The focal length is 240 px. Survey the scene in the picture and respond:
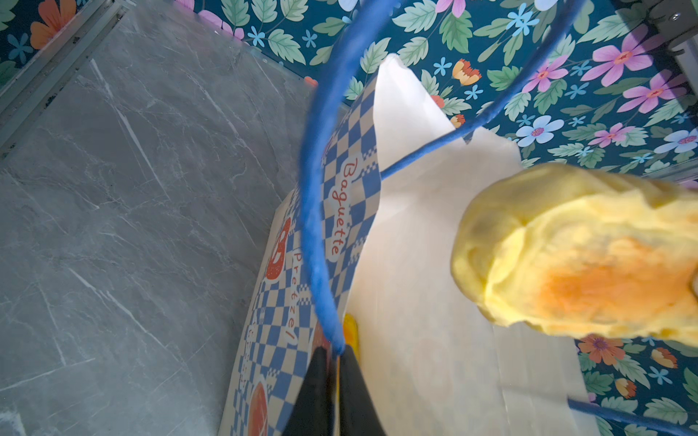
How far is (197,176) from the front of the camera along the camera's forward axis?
1.111 feet

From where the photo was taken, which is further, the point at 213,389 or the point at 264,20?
the point at 264,20

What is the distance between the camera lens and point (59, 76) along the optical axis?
0.989ft

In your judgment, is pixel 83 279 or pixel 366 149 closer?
pixel 366 149

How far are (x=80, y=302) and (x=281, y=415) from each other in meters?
0.262

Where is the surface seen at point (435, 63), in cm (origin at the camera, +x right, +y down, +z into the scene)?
(18.8, -28.1, 46.4)

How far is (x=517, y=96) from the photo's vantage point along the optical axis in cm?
50.2

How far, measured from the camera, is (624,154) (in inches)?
23.21

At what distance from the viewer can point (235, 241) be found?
1.096 ft

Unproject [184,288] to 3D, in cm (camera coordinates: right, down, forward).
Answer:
(-18.2, 7.7, 29.0)

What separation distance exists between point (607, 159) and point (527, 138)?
226mm

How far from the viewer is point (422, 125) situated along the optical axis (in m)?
0.174

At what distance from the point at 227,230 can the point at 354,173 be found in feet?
0.897

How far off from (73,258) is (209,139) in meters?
0.204

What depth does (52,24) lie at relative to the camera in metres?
0.330

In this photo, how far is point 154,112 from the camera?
33.8 cm

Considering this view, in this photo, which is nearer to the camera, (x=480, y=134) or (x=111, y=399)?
(x=480, y=134)

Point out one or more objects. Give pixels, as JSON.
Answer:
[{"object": "blue cord handle", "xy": [307, 211]}]
